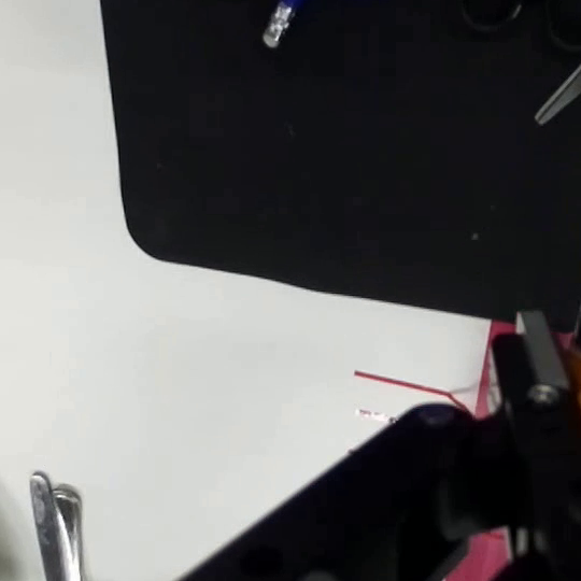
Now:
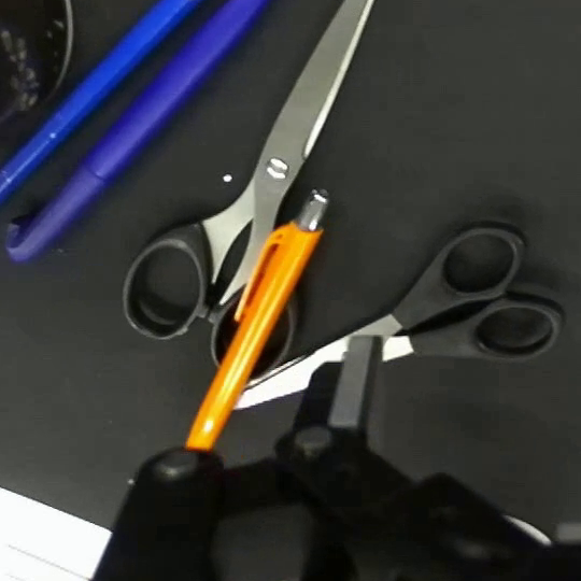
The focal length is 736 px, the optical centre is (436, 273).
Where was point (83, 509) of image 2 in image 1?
[429, 292]
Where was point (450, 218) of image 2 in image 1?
out of view
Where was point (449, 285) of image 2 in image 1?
out of view
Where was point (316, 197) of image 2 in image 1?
out of view
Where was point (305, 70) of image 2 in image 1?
out of view
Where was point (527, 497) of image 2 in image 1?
out of view
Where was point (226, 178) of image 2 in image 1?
out of view
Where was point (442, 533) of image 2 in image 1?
on the gripper
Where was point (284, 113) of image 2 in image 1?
out of view
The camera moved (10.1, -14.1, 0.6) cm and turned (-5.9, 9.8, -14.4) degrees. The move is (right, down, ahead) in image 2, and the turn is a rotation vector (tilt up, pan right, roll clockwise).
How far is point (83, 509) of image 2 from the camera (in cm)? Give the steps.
Match in image 1: (429, 292)
Lens distortion: small
With the camera's turn undone = (429, 292) rotated by (5.9, -9.8, 14.4) degrees = (308, 198)
Parallax in y = 198 - 509 = -311 px
Pixels from centre = 198 - 273 = -75 px
Depth = (focal length * move down - pixels from centre * move ahead) / parallax = (736 * (-14.1) - (-75) * 0.6) / (-311) = (-10377.6 - (-45)) / (-311) = -10332.6 / (-311) = 33.2 cm
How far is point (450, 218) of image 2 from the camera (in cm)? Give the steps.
Match in image 1: out of view, so can't triangulate
Estimated depth: about 23.4 cm
